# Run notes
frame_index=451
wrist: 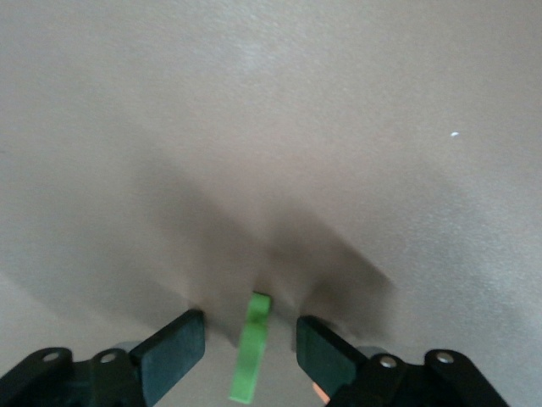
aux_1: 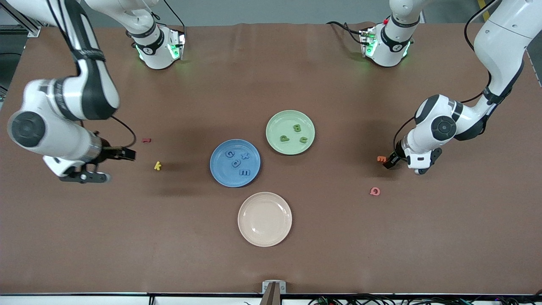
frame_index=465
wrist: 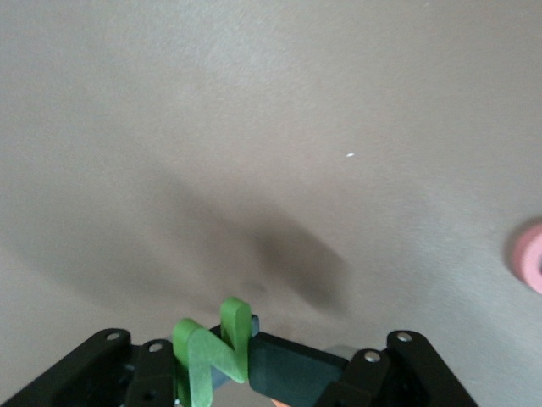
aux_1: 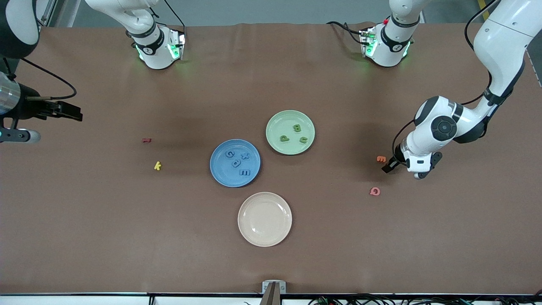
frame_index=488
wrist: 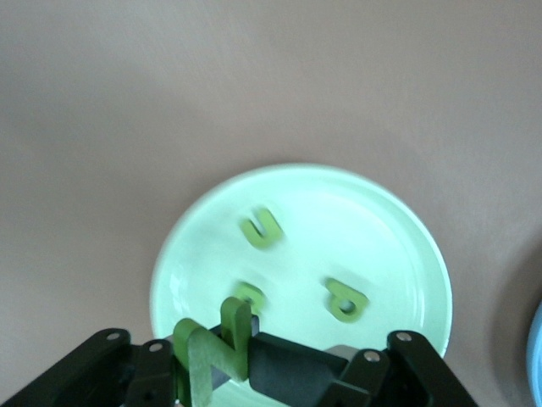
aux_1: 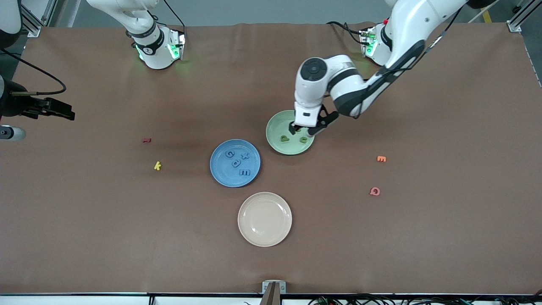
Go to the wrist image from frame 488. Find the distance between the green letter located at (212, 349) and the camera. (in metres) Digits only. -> 0.113
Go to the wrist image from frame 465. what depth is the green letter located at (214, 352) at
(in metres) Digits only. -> 0.114
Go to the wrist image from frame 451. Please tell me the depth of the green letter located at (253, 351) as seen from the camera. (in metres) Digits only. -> 0.131
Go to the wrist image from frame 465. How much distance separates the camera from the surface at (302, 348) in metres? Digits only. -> 0.116
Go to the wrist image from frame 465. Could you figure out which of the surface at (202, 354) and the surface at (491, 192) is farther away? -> surface at (491, 192)
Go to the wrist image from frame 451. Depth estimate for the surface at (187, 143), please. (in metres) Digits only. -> 0.129
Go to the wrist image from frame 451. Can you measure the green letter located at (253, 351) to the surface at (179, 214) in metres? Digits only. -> 0.063
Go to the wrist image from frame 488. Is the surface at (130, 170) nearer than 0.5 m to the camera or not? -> Yes.
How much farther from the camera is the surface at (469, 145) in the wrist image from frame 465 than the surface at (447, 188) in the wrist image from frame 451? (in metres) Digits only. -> 0.020
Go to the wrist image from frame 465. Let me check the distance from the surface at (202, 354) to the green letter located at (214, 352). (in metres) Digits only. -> 0.006
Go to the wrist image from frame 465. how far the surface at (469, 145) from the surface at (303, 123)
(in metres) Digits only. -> 0.074
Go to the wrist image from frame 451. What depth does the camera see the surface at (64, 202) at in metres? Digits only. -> 0.139
